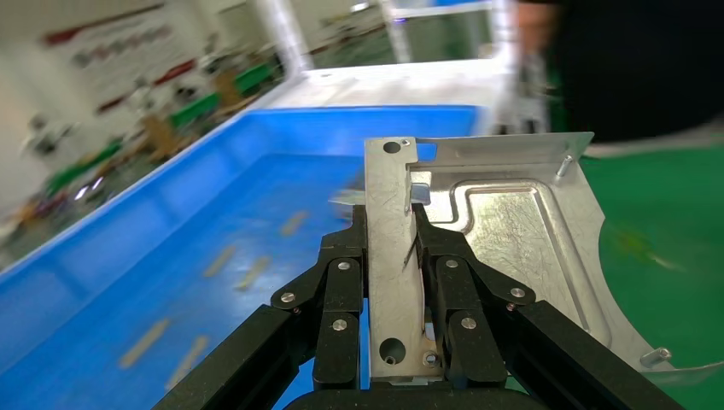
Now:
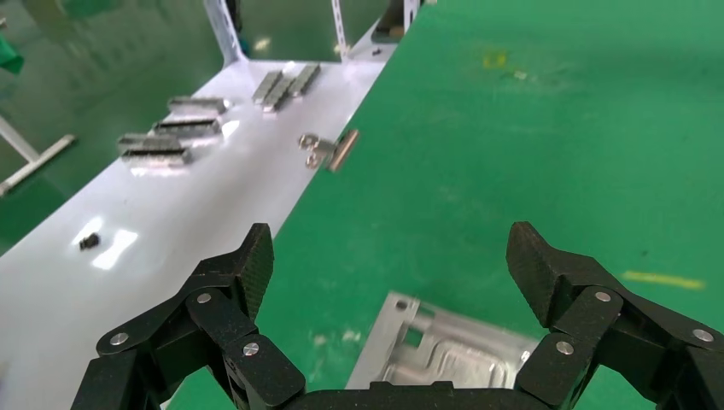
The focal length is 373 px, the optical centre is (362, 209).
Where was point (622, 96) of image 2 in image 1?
out of view
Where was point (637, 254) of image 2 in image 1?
out of view
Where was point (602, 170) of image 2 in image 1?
out of view
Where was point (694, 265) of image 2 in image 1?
out of view
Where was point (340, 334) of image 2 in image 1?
out of view
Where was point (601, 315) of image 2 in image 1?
on the gripper
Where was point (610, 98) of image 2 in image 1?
out of view
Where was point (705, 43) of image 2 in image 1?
out of view
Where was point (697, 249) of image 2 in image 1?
out of view
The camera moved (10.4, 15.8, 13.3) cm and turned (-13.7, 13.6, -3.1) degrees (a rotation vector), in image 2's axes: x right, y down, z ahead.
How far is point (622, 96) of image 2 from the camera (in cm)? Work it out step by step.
Same point in image 1: out of view, so can't triangulate
Estimated depth ≈ 43.6 cm
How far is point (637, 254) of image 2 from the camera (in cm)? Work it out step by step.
Same point in image 1: out of view, so can't triangulate
Estimated depth ≈ 30.0 cm
